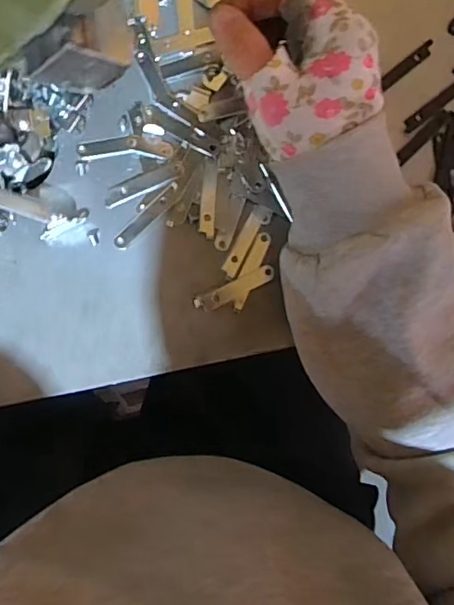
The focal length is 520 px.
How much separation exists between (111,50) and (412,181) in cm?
20.9

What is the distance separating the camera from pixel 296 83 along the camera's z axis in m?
0.246

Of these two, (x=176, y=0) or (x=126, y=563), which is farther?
(x=176, y=0)

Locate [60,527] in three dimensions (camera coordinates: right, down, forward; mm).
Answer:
(-104, 141, 332)

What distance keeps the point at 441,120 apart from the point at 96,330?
263 millimetres

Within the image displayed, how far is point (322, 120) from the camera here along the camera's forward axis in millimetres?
248

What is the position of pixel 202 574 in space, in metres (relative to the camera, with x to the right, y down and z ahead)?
(-0.012, 0.133, 0.260)

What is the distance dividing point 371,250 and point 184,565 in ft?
0.603

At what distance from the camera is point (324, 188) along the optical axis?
26.2 cm

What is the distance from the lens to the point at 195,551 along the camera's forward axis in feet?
0.910

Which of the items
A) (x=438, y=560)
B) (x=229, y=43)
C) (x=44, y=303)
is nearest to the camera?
(x=229, y=43)

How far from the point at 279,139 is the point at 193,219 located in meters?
0.087

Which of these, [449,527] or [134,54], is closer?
[449,527]

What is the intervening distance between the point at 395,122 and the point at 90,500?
0.327 m

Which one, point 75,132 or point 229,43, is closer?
point 229,43

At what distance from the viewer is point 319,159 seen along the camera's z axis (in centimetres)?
25.5

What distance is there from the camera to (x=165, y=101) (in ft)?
1.065

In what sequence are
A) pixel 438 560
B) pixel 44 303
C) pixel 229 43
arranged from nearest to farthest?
pixel 229 43, pixel 438 560, pixel 44 303

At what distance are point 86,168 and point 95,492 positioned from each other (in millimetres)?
220

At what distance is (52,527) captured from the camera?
336 millimetres

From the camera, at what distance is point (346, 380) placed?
30.4 centimetres

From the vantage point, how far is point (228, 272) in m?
0.328

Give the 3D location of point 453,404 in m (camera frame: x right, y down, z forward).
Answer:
(0.121, 0.054, 0.277)
